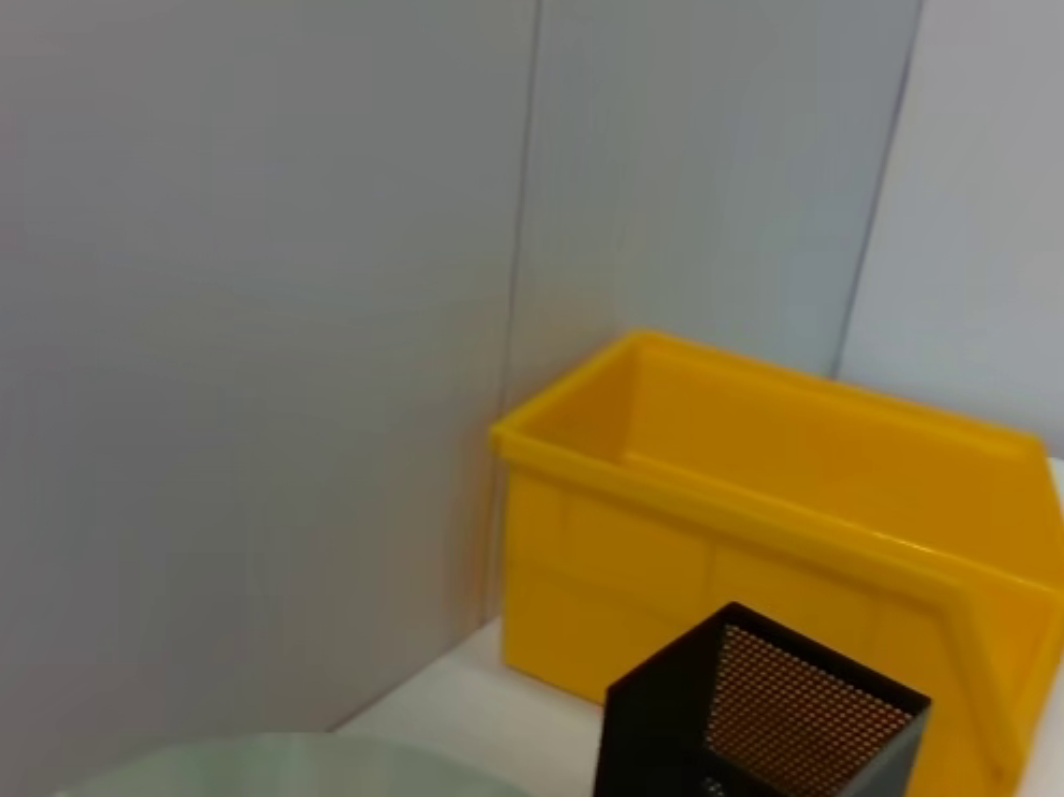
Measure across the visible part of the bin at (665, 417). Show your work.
True size ≈ 22.6 cm
Opposite edges: (508, 471), (1059, 659)
Size in pixels = √((1059 - 508)² + (659 - 471)²) = 582 px
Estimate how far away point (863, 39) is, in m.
0.728
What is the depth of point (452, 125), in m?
0.451
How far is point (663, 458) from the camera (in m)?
0.616
